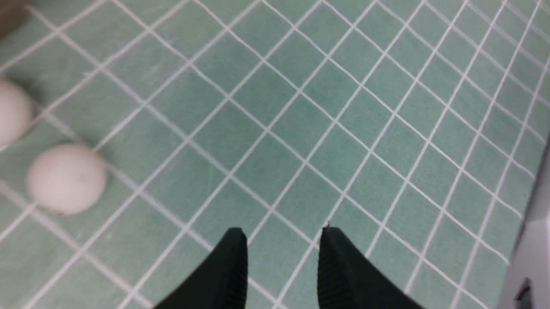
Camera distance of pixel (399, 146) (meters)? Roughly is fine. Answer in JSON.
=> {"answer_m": 0.34}
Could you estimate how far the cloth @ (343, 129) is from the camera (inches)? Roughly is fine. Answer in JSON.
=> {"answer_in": 13}
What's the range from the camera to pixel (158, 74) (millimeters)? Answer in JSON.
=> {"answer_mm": 287}
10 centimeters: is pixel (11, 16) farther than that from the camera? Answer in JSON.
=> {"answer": true}
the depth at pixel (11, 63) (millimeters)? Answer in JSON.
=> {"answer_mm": 256}
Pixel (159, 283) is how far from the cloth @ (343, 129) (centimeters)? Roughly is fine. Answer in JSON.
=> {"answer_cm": 18}
